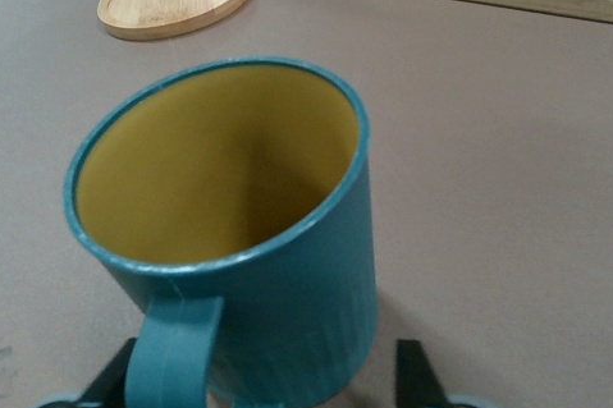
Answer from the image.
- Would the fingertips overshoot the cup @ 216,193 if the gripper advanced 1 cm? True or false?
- false
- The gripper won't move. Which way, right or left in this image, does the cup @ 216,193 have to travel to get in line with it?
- right
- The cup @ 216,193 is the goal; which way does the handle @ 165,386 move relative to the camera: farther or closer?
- farther
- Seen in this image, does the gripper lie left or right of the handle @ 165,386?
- right
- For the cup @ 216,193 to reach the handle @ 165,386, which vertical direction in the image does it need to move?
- down
